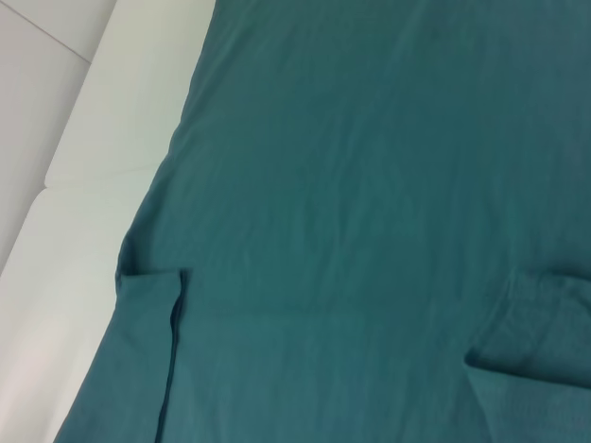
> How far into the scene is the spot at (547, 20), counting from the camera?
382mm
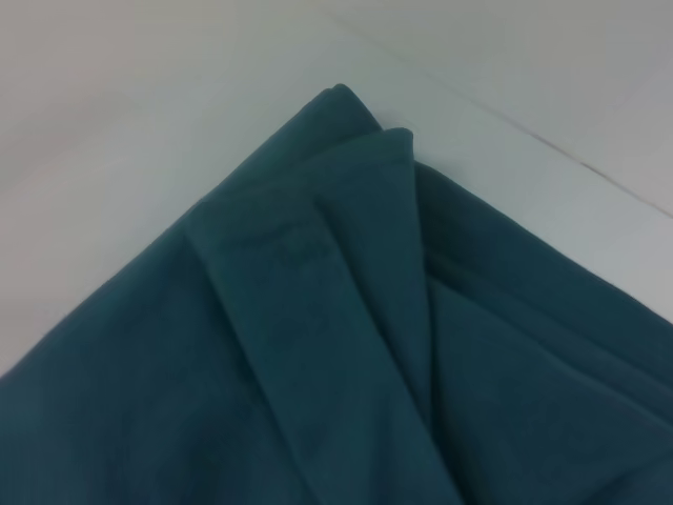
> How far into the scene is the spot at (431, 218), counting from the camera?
313mm
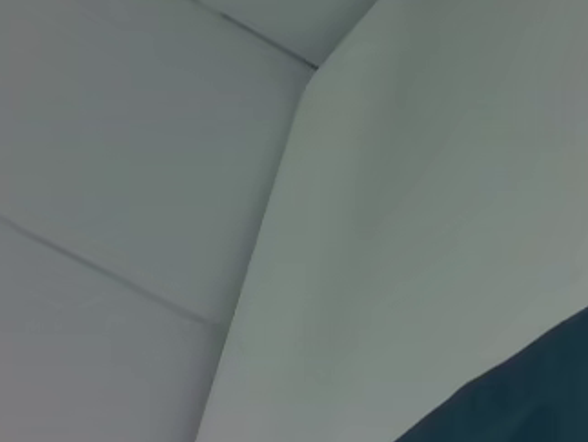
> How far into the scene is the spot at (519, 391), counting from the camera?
579mm
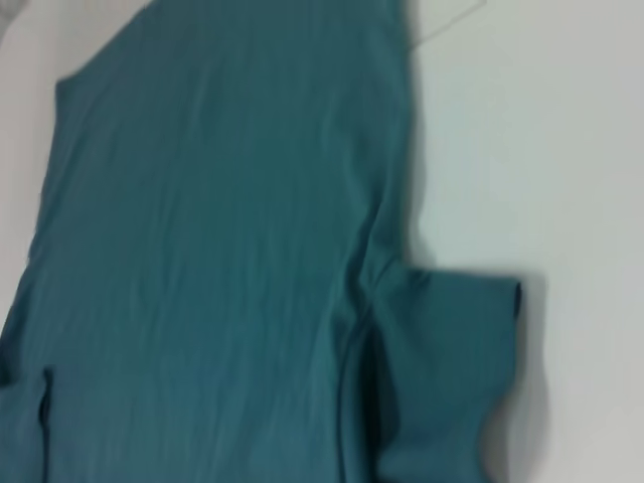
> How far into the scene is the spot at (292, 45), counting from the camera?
514mm
